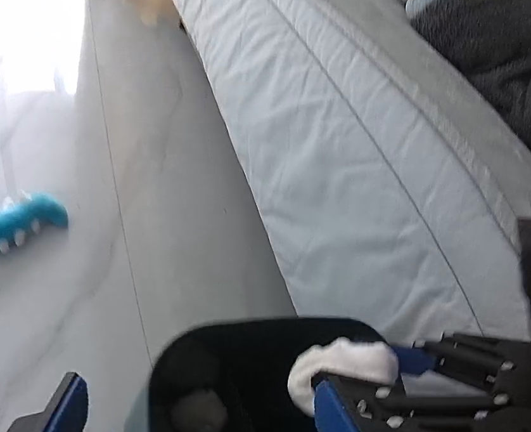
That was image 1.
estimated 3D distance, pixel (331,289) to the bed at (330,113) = 7 inches
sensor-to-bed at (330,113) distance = 15 inches
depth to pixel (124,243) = 23 inches
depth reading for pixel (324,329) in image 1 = 12 inches
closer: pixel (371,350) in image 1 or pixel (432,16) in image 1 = pixel (371,350) in image 1
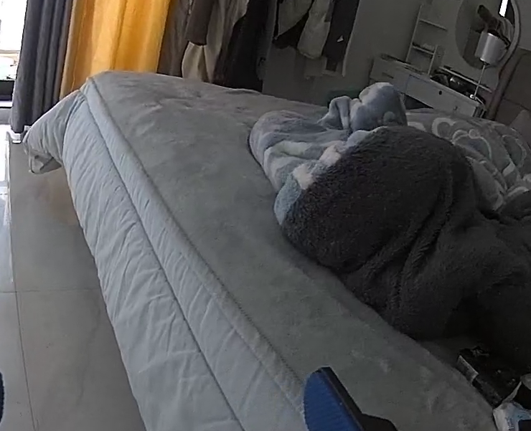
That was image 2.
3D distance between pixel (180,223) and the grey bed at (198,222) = 1 inch
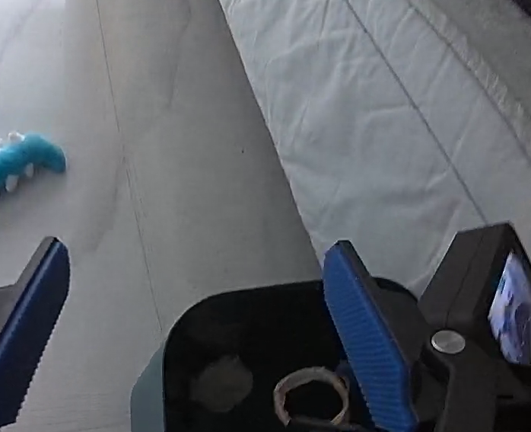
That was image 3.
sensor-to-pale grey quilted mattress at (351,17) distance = 16 inches
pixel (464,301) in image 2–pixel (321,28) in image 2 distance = 74 inches
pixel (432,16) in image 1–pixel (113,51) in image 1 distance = 30 inches
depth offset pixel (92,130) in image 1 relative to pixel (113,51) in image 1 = -7 inches
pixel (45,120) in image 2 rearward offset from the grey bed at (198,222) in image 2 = 22 inches
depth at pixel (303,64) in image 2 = 89 inches
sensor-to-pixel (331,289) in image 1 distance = 15 inches
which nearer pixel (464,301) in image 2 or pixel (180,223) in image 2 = pixel (464,301) in image 2
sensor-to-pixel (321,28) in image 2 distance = 79 inches
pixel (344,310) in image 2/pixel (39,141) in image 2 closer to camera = pixel (344,310) in image 2
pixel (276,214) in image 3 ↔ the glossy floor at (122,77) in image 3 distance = 13 inches
